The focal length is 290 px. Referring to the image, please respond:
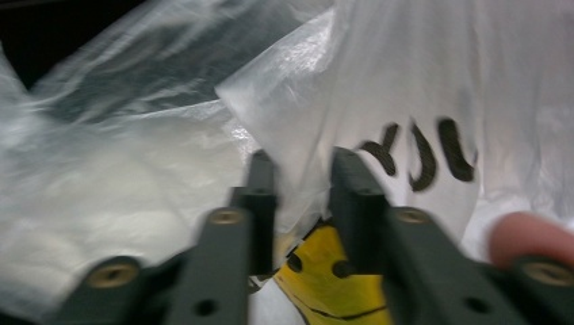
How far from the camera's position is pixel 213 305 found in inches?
1.99

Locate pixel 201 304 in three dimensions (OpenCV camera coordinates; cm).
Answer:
(-1.4, 2.4, 5.0)

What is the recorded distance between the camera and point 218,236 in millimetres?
68

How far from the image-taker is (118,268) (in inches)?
2.35

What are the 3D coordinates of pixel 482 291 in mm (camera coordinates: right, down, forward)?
(34, 22, 51)

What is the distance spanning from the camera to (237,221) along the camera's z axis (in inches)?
2.90

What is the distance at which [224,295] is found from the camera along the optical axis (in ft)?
0.168

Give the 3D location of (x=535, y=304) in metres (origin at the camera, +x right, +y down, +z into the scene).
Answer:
(0.044, 0.025, 0.051)

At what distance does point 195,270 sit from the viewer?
0.057 metres

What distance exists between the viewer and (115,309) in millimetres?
50

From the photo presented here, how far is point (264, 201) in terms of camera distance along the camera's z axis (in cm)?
8.3

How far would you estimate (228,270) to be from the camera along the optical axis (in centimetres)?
5.7
